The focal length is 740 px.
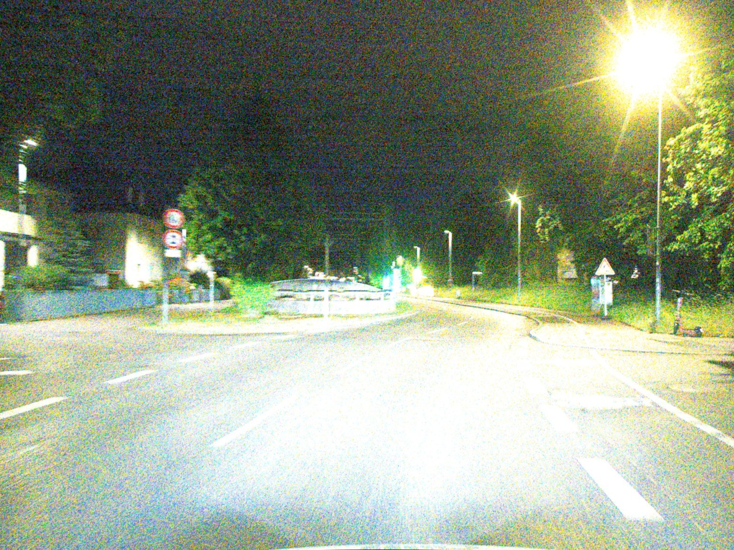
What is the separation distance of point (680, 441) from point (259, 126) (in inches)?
913

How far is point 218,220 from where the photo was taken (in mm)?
27699

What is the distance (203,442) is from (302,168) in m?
22.1

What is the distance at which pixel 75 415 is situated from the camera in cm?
871

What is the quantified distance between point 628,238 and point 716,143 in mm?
13295

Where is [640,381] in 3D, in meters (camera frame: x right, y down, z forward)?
(4.40, 1.64, 11.87)

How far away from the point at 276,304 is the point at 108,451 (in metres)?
26.7

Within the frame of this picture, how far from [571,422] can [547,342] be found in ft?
41.5

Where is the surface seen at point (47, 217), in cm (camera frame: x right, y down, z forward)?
(-1627, -281, 3811)

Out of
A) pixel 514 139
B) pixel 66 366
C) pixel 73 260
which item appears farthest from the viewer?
pixel 514 139

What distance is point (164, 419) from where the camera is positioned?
8.44 m

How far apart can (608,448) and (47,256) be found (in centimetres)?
3257

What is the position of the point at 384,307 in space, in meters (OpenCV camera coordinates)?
(0.84, 1.50, 35.79)

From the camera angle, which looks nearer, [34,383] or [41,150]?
[34,383]

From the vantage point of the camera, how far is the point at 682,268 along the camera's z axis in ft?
164

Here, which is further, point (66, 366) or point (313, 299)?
point (313, 299)

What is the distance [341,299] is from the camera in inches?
1325

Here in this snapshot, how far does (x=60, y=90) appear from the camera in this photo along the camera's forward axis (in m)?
11.8

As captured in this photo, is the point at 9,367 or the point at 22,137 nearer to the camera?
the point at 22,137

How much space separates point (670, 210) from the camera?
26.9 m

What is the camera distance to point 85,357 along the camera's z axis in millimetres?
15497

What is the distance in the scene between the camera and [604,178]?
41.2 meters

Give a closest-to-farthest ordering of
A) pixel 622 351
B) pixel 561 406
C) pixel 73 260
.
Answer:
1. pixel 561 406
2. pixel 622 351
3. pixel 73 260
